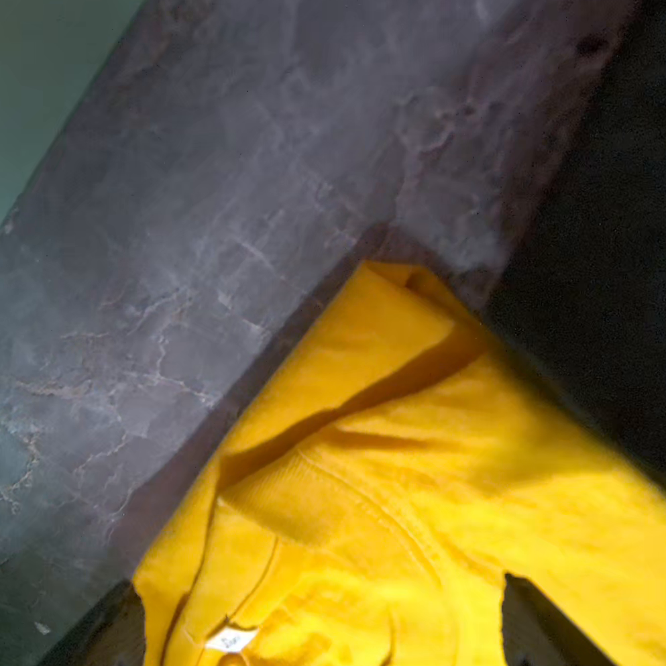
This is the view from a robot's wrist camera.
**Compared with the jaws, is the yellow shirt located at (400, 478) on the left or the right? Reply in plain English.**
To bring the tool in line with the yellow shirt located at (400, 478), nudge it right.

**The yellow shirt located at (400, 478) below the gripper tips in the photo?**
No.

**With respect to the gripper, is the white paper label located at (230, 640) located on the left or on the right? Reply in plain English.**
The side of the gripper that the white paper label located at (230, 640) is on is the left.

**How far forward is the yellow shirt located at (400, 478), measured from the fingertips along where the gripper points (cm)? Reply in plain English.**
The along-axis distance from the fingertips to the yellow shirt located at (400, 478) works out to 2.1 centimetres.

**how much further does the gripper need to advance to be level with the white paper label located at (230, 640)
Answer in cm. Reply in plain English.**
The forward distance from the fingertips along the gripper's pointing direction to the white paper label located at (230, 640) is 3.3 centimetres.

